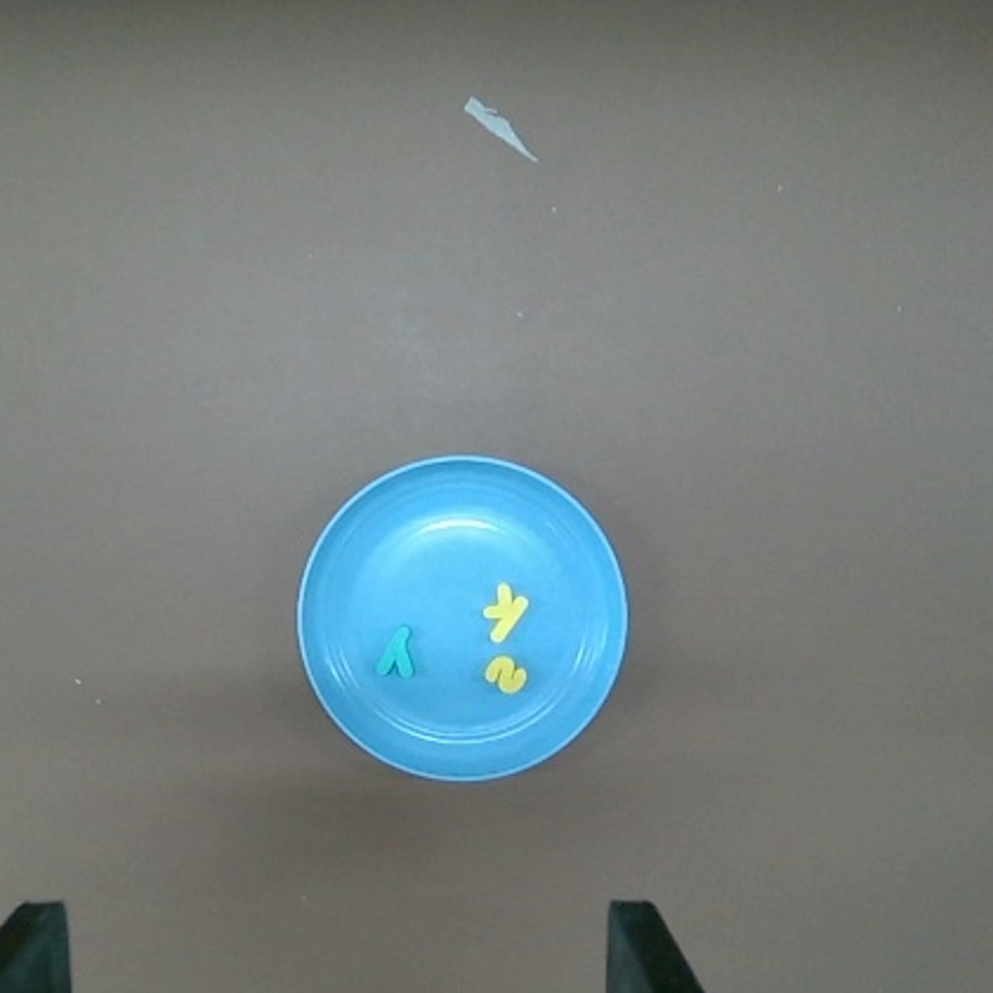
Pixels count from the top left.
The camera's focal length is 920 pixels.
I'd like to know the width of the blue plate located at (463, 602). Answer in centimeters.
19.7 centimeters
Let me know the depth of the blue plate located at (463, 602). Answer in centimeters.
56.5 centimeters
